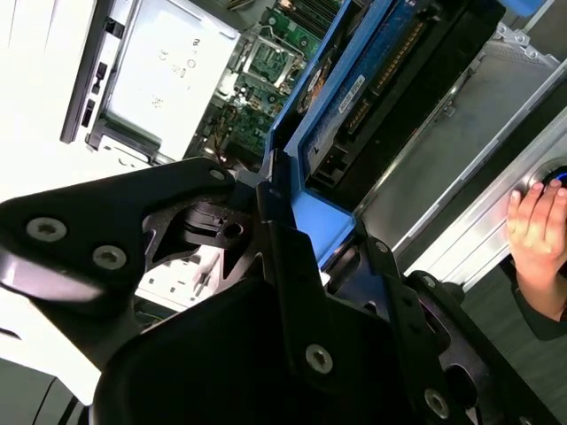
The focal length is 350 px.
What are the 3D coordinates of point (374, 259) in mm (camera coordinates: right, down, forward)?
(31, 17, 118)

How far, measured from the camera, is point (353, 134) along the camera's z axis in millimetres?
126

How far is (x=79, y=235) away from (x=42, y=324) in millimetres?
17

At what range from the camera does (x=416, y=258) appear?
14.41 inches

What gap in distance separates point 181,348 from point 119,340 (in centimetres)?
1.3

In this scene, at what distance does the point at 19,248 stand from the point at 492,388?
0.112 metres

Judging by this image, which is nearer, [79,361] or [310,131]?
[79,361]

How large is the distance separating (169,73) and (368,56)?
0.214 meters

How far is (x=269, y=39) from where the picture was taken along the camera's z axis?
1.276 feet

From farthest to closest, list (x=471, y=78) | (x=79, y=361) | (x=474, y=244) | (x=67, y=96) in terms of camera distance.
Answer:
(x=474, y=244), (x=471, y=78), (x=67, y=96), (x=79, y=361)

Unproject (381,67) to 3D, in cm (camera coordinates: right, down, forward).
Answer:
(3.3, -4.7, 11.6)

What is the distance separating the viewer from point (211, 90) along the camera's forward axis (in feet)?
0.978

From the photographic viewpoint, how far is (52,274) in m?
0.061

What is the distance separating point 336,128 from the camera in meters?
0.130

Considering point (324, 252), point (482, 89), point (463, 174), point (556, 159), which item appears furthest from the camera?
point (556, 159)

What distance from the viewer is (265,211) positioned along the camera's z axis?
107 millimetres

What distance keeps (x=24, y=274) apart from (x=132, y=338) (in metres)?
0.022

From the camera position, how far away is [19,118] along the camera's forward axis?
30.2 centimetres

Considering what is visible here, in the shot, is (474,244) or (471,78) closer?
(471,78)

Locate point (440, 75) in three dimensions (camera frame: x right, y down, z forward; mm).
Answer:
(51, -44, 112)

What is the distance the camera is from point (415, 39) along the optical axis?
0.109 metres

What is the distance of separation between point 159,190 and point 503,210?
1.917 ft

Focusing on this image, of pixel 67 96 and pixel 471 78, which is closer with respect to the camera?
pixel 67 96
